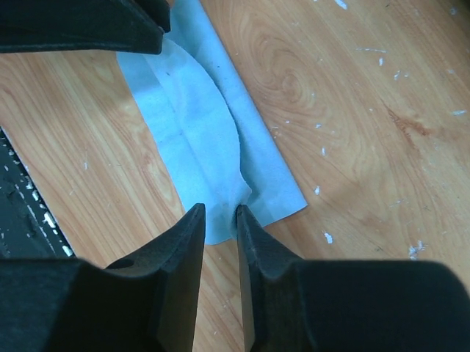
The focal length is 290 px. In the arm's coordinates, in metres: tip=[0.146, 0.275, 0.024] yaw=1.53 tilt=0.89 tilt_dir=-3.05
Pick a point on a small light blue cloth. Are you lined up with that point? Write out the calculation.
Small light blue cloth: pixel (194, 132)
Going straight down, the gripper lands at: (223, 209)
Error right in the picture ≈ -0.017 m
Error up in the picture ≈ 0.043 m
Picture right, in the arm's axes = (cos(yaw), sin(yaw)) = (cos(1.53), sin(1.53)) = (0.041, 0.999)
Picture up, in the arm's axes = (-sin(yaw), cos(yaw)) = (-0.999, 0.041)
Move = error right · picture right + error up · picture up = -0.017 · (0.041, 0.999) + 0.043 · (-0.999, 0.041) = (-0.044, -0.015) m
Target = tip + move = (0.146, 0.275) + (-0.044, -0.015) = (0.102, 0.260) m
Distance to move = √((-0.044)² + (-0.015)²) = 0.046 m
Lined up (within 0.02 m)? 0.046 ≥ 0.02, so no
